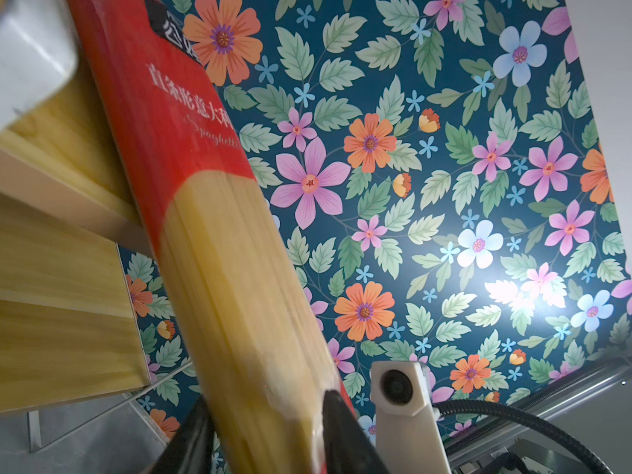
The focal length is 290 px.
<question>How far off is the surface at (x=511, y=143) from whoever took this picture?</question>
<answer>Its depth is about 56.1 centimetres.</answer>
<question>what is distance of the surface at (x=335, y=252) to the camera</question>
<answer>It's about 54.0 centimetres away.</answer>
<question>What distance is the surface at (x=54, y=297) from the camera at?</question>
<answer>22.9 centimetres from the camera.</answer>
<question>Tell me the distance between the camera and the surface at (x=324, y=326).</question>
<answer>It's roughly 57.1 centimetres from the lens.</answer>
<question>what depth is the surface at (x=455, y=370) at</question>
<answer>The surface at (x=455, y=370) sits about 65.3 centimetres away.</answer>
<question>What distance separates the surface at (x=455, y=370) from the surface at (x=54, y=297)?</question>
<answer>Close to 71.3 centimetres.</answer>
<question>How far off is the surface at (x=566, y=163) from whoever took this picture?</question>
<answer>59.1 centimetres from the camera.</answer>
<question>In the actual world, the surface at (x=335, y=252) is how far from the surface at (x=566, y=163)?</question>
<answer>Around 43.6 centimetres, point to point.</answer>
